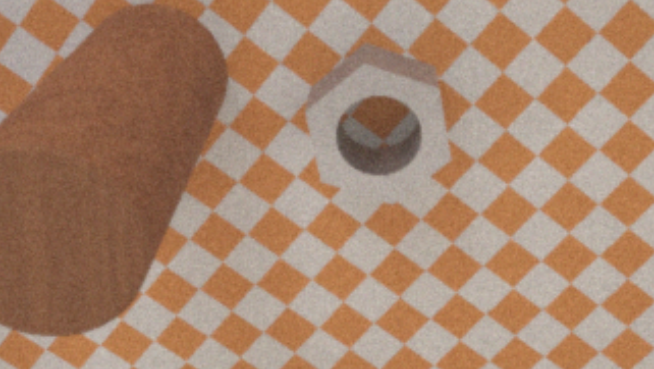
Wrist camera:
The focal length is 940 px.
- For the nut at (371, 162) and the cylinder at (82, 176), whose distance to the camera is larger? Format: JSON
- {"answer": "nut"}
- The spot at (174, 25) is how far from the camera in m? Format: JSON
- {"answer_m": 0.220}
- What's the distance between the cylinder at (82, 176) and the nut at (371, 162) in m? Format: JSON
- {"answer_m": 0.098}
